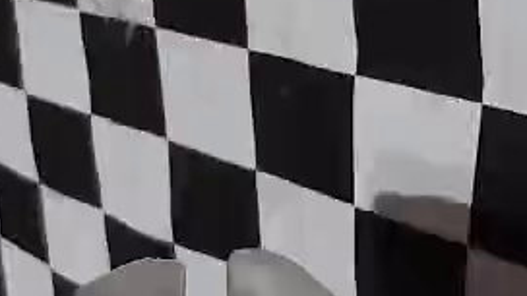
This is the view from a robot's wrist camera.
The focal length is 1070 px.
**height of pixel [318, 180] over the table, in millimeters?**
0

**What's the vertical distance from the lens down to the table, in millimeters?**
111

